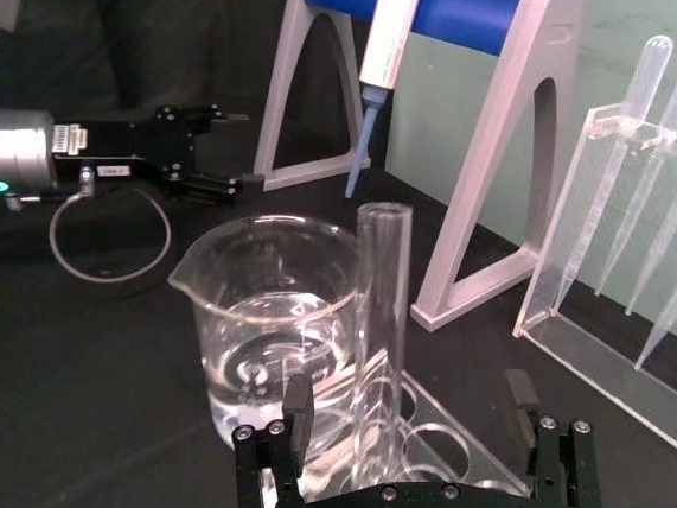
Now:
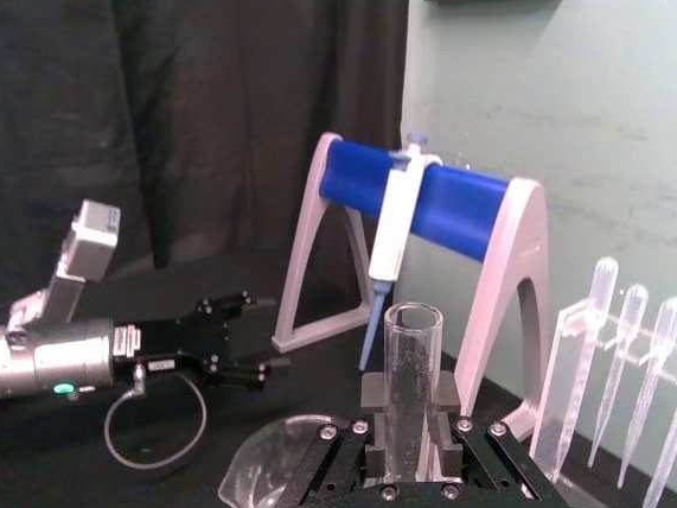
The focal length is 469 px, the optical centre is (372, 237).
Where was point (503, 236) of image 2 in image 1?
[529, 15]
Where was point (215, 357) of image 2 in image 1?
[177, 166]
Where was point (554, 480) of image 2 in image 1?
[549, 317]
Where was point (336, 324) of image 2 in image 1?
[321, 168]
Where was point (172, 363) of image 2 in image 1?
[126, 170]
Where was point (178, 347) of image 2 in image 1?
[132, 151]
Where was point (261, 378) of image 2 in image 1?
[231, 191]
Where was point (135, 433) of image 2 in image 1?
[94, 257]
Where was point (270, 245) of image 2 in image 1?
[252, 94]
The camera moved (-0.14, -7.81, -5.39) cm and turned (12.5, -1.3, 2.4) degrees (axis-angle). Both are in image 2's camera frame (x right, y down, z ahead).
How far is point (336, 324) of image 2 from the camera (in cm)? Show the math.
Same point in image 1: (321, 168)
Lens distortion: small
Corrected for the turn = (321, 168) rotated by (-12.5, 1.3, -2.4) degrees = (331, 273)
Shift in y = 273 - 324 = -51 px
Pixels from centre = 273 - 237 = 36 px
Depth = (focal length × move down - pixels from centre × move ahead) / shift = (469 × (-7.81) - 36 × (-5.39)) / (-51) = (-3662.89 - (-194.04)) / (-51) = -3468.85 / (-51) = 68.0 cm
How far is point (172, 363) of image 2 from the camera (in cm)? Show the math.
Same point in image 1: (126, 170)
Lens distortion: small
Corrected for the turn = (126, 170) rotated by (-12.5, 1.3, -2.4) degrees = (140, 283)
Shift in y = 283 - 363 = -80 px
Pixels from centre = 283 - 237 = 46 px
Depth = (focal length × move down - pixels from centre × move ahead) / shift = (469 × (-7.81) - 46 × (-5.39)) / (-80) = (-3662.89 - (-247.94)) / (-80) = -3414.95 / (-80) = 42.7 cm
